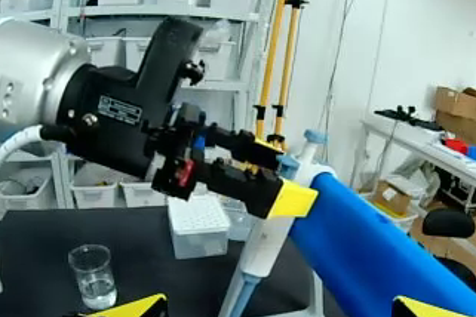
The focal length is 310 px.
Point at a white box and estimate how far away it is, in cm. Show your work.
Location: (197, 218)
Edge pixels: (171, 229), (229, 222)
Apparent span = sqrt((229 - 171)^2 + (229 - 222)^2) = 58 px
Physical span: about 10.7 cm
Depth = focal length * physical span / apparent span = 310 * 10.7 / 58 = 57.2 cm
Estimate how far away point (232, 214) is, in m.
0.68
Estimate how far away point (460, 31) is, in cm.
276.3
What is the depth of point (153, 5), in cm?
136.2
